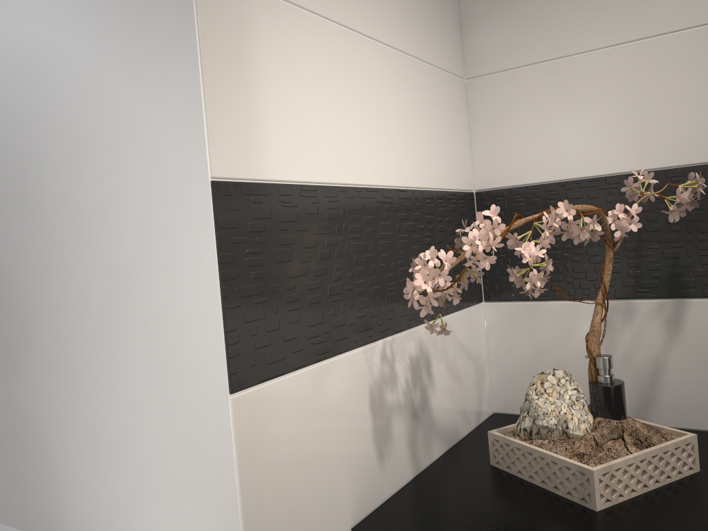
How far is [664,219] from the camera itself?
4.30 ft

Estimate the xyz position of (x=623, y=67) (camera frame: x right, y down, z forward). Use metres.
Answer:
(0.59, -0.39, 1.34)

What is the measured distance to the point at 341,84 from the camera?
1054 millimetres

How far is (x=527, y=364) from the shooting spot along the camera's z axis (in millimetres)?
1488

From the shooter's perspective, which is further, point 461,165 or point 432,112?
point 461,165

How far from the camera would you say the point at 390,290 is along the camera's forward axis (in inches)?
45.2

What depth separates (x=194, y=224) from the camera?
80cm

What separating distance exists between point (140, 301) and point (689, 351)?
1.11 metres

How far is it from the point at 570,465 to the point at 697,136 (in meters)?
0.73

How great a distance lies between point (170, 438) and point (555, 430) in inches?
27.2

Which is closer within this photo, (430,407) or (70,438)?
(70,438)

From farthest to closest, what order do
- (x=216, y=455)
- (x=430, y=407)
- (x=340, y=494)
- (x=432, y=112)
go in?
1. (x=432, y=112)
2. (x=430, y=407)
3. (x=340, y=494)
4. (x=216, y=455)

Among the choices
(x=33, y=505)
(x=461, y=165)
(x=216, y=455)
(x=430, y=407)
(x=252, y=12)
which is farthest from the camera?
(x=461, y=165)

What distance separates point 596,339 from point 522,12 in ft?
2.57

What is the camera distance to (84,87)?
92 cm

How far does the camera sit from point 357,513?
3.31 ft

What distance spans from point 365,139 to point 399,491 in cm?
64

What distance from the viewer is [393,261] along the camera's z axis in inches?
45.9

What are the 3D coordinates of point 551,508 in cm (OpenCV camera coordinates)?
(32, 43, 100)

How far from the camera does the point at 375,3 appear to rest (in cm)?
118

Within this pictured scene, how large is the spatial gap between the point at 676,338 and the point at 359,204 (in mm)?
768

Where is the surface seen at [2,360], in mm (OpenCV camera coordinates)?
(-624, 205, 1088)

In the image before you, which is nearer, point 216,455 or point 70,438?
point 216,455
